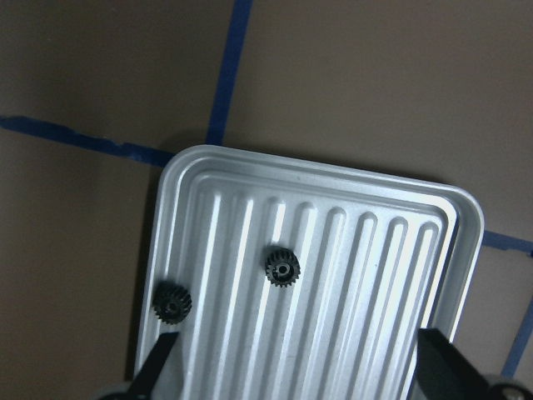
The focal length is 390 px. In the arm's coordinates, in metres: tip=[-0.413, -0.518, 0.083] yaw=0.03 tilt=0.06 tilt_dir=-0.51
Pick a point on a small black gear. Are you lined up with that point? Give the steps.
Small black gear: at (281, 266)
Where the gripper would land: (281, 276)
Gap right in the picture: about 0.000 m
Gap up in the picture: about 0.007 m
Picture right, in the arm's axes = (cos(yaw), sin(yaw)) = (cos(0.03), sin(0.03)) = (1.000, 0.030)
Picture up, in the arm's axes = (-sin(yaw), cos(yaw)) = (-0.030, 1.000)
Move = gap right * picture right + gap up * picture up = 0.000 * (1.000, 0.030) + 0.007 * (-0.030, 1.000) = (0.000, 0.007) m
Target = tip + move = (-0.413, -0.518) + (0.000, 0.007) = (-0.413, -0.511) m
Distance to move = sqrt(0.000^2 + 0.007^2) = 0.007 m
Lined up (within 0.02 m)? 0.007 < 0.02, so yes
